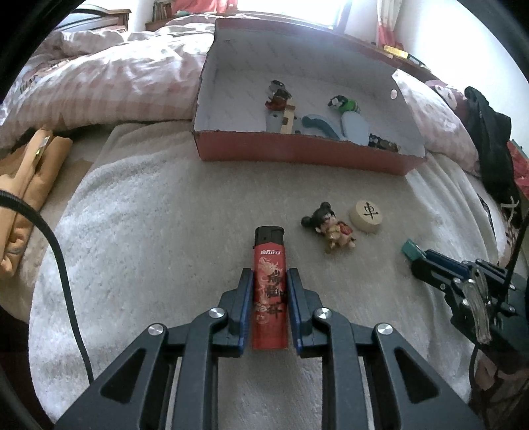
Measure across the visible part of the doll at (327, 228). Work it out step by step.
Physical size ≈ 3.4 cm
Edge pixels: (313, 212), (343, 246)
Size in pixels = √((343 - 313)² + (246 - 212)²) = 45 px
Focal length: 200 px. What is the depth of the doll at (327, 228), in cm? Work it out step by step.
Depth = focal length · physical size / size in pixels = 200 · 3.4 / 45 = 15.1 cm
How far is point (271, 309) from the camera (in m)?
0.106
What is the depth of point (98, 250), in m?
0.120
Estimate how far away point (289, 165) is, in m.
0.206
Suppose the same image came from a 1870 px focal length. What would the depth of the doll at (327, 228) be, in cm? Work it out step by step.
Depth = focal length · physical size / size in pixels = 1870 · 3.4 / 45 = 141.3 cm
